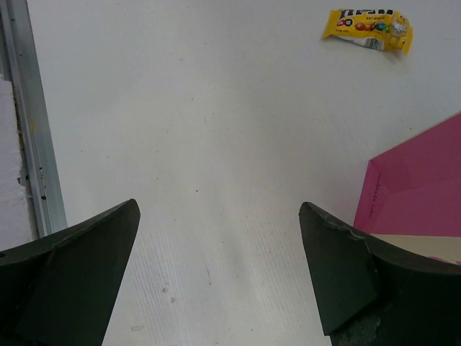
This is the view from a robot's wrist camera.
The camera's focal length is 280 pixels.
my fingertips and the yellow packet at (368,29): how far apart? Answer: ~15.6in.
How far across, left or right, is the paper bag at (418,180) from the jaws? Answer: Right by 7.3in.
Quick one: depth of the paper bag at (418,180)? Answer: ~10.4in.
